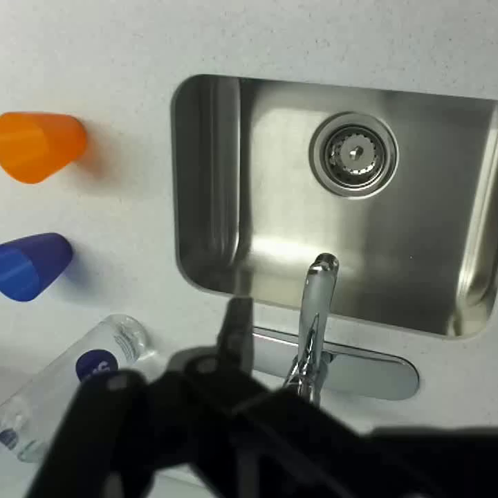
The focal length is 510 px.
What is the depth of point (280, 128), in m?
0.697
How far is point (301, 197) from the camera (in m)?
0.729
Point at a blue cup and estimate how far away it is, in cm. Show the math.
Position in the image: (27, 261)
Endpoints: (23, 237), (40, 293)
Size in pixels = sqrt((40 - 23)^2 + (293 - 237)^2) = 59 px
Actual size: about 7.3 cm
Distance from the camera = focal length * actual size / size in pixels = 510 * 7.3 / 59 = 63.1 cm
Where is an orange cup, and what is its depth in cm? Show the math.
Position in the image: (39, 139)
Endpoints: (39, 113), (39, 182)
Size in pixels = 182 - 113 = 69 px
Actual size: about 7.5 cm
Distance from the camera = focal length * actual size / size in pixels = 510 * 7.5 / 69 = 55.4 cm
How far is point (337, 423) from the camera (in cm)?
9.0
